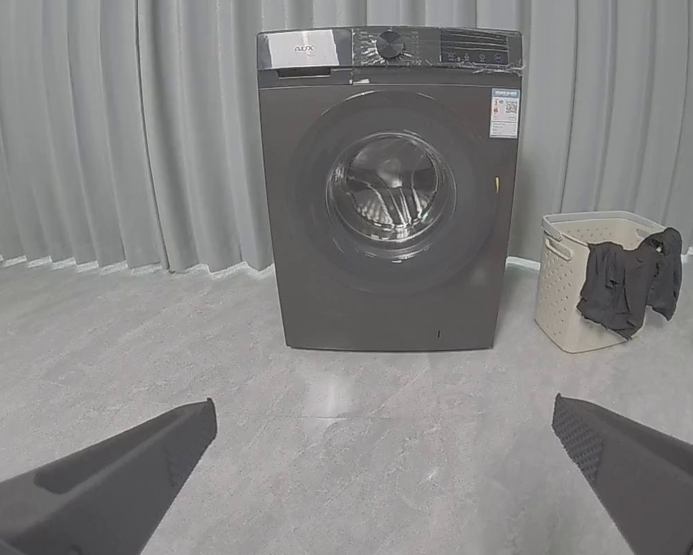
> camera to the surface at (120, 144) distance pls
128.6 centimeters
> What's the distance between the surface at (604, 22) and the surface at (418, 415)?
149.1 centimeters
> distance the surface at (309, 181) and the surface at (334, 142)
10.5 centimeters
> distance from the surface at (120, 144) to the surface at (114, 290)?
60.1 centimeters
